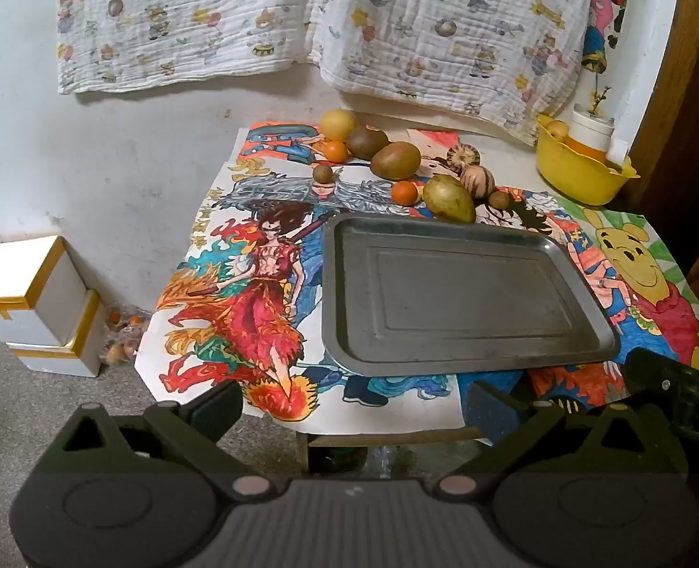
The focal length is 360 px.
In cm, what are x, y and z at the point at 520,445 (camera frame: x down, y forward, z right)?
(3.8, 7.0, 4.0)

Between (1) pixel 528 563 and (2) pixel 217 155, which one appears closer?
(1) pixel 528 563

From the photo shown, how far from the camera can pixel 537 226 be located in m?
0.45

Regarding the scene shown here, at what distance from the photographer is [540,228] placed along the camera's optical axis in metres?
0.45

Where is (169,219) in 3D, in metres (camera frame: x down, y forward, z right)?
(-0.149, 0.722, -0.411)

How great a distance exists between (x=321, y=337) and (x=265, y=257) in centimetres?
11.1

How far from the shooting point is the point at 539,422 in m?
0.08

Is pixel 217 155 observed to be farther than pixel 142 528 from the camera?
Yes

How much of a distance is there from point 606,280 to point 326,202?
1.204 feet

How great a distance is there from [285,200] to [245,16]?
33.2 centimetres

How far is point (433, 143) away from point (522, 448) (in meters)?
0.61

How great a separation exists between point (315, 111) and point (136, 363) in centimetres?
51.3

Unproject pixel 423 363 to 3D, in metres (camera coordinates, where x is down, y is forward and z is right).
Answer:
(0.061, 0.260, 0.056)

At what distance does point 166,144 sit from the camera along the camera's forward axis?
1.939 ft

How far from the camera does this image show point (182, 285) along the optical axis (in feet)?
1.00

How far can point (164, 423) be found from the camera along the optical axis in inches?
3.09

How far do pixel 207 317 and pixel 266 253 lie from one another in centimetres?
9.9

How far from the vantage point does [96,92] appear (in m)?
0.48

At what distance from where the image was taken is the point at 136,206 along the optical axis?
688 millimetres

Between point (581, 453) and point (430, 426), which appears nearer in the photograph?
point (581, 453)

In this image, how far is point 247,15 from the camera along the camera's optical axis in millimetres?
415

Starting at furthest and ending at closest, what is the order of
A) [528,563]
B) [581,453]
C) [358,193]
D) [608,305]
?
[358,193] → [608,305] → [581,453] → [528,563]

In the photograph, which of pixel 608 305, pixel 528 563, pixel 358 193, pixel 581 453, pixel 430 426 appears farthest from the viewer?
pixel 358 193
